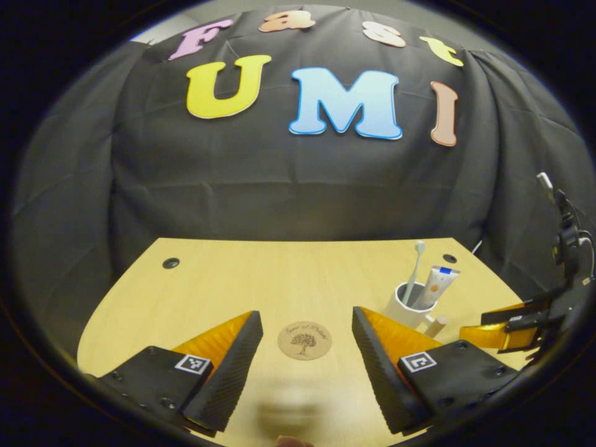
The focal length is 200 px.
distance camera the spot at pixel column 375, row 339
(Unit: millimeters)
It's roughly 87 millimeters from the lens.
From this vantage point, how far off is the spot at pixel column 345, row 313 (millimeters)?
Approximately 370 millimeters.
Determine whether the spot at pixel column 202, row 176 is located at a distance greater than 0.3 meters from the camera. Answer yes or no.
Yes.
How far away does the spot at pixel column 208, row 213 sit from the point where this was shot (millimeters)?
Maybe 745 millimeters.
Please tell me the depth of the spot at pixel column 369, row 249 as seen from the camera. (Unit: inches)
The camera is 24.3 inches from the spot at pixel column 369, row 249.
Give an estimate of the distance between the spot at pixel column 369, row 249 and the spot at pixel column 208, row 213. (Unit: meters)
Close to 0.625 meters.
